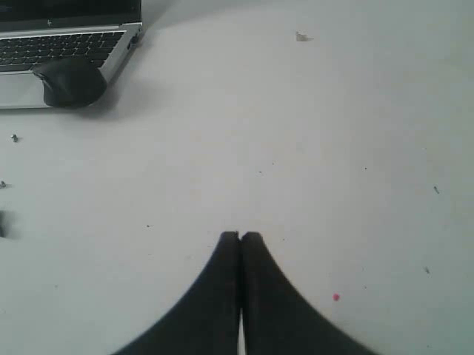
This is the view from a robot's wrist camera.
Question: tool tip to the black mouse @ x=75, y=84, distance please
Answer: About 33.7 centimeters.

